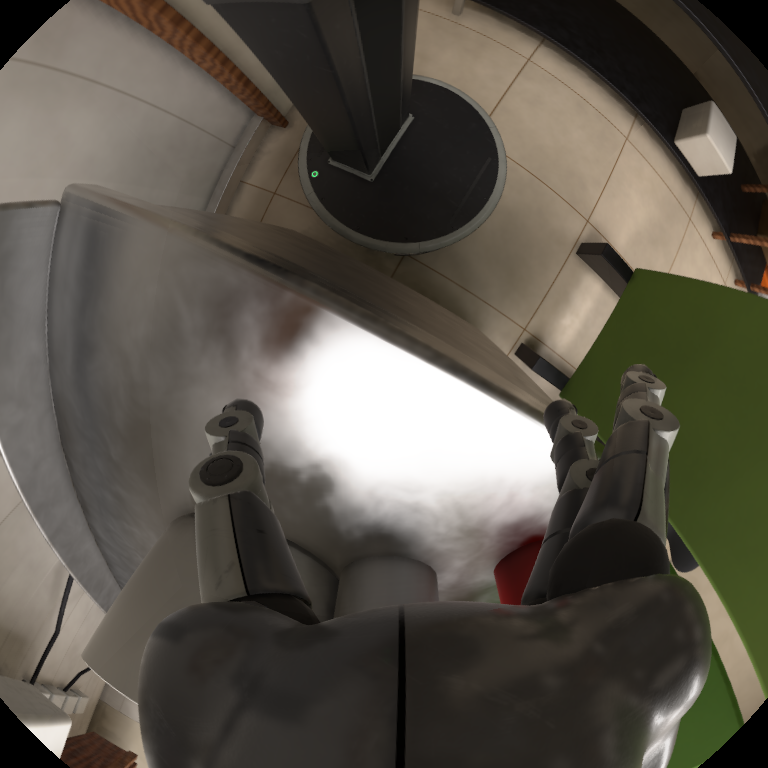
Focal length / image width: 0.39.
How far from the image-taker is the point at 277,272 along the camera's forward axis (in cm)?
18.4

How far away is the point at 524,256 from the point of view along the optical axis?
97.1 centimetres

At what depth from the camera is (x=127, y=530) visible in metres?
0.34

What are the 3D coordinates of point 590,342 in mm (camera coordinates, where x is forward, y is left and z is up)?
(1085, -904, 182)

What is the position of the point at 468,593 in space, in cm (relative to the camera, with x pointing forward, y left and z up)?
(32.9, -11.6, -28.8)

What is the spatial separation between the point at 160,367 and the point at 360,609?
29.2 centimetres

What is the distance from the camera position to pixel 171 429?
0.778 ft

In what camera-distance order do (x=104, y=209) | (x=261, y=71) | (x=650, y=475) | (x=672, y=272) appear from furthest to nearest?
(x=672, y=272)
(x=261, y=71)
(x=104, y=209)
(x=650, y=475)

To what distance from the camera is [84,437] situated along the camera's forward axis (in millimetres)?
259

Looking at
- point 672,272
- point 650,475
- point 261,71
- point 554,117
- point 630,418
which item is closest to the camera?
point 650,475

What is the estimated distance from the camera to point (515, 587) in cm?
24.8

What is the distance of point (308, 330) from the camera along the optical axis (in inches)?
7.70

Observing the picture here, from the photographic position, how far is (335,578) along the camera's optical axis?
0.30 m

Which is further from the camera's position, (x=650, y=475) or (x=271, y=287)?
(x=271, y=287)

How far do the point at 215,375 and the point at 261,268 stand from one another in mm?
93

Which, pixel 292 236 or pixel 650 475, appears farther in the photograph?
pixel 292 236

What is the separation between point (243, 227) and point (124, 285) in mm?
315

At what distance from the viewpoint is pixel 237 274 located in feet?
0.59

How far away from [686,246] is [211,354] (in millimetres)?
1907

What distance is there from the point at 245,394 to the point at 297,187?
40.25 inches

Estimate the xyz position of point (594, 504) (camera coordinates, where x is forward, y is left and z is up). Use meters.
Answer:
(0.048, -0.043, -0.025)

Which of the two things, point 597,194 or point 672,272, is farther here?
point 672,272

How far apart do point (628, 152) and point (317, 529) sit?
170.2 cm
